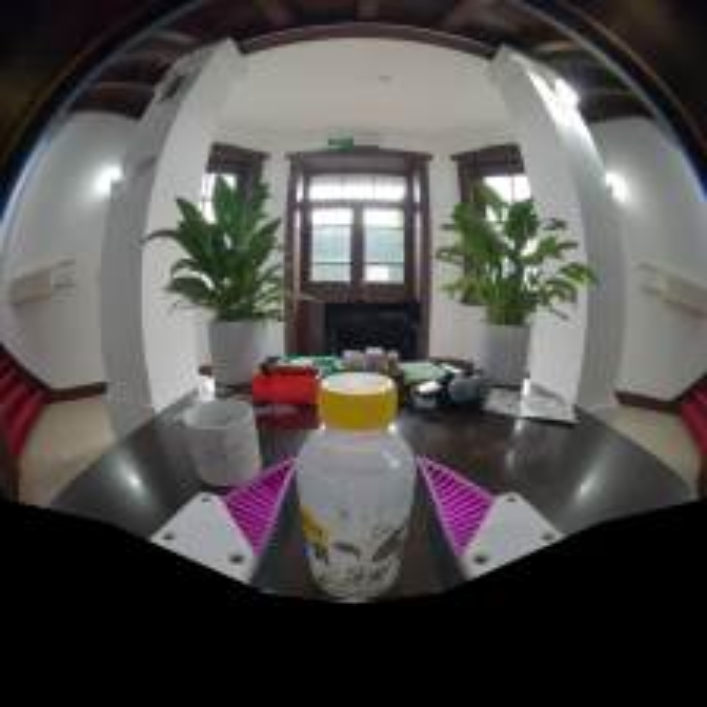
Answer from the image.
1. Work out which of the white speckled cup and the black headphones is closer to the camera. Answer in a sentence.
I'd say the white speckled cup.
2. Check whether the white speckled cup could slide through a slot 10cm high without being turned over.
Yes
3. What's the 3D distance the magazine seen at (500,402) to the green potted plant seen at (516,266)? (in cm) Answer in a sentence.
My estimate is 35.6cm.
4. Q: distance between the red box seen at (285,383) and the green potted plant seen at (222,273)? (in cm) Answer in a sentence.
My estimate is 29.9cm.
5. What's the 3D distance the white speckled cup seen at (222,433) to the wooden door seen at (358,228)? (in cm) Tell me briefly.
Looks like 366.9cm.
